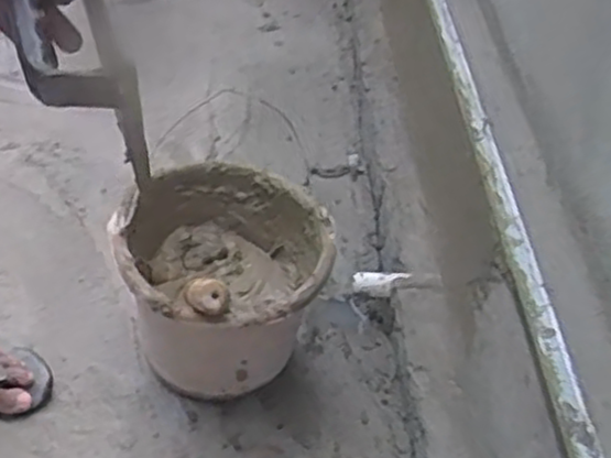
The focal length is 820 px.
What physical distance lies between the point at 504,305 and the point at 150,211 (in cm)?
42.5

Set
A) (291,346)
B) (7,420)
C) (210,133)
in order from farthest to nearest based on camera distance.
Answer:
1. (210,133)
2. (291,346)
3. (7,420)

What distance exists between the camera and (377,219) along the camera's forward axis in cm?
118.9

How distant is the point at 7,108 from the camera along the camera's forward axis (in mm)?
1403

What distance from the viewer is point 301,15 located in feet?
5.460

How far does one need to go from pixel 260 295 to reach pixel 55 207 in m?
0.399

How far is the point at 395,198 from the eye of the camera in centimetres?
117.4

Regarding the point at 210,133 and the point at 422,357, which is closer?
the point at 422,357

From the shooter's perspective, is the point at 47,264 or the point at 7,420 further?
the point at 47,264

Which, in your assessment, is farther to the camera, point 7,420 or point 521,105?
point 521,105

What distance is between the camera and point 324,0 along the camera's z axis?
5.658 feet

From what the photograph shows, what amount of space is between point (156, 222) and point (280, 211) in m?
0.150

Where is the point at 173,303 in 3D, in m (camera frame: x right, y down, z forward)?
(-0.133, 0.075, 0.811)

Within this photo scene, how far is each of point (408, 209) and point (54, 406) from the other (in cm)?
54.2

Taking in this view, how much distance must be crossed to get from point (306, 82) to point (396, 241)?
1.645 ft

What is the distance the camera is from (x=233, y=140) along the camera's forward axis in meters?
1.376

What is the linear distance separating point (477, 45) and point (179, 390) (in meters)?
0.611

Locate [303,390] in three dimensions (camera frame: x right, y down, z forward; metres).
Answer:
(-0.003, 0.194, 0.980)

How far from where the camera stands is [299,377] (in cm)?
99.9

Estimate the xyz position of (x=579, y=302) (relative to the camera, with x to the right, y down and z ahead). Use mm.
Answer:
(258, 70, 805)

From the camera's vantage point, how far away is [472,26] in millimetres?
1214

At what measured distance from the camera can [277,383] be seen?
99.3 cm

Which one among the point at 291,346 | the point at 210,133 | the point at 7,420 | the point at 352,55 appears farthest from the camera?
the point at 352,55
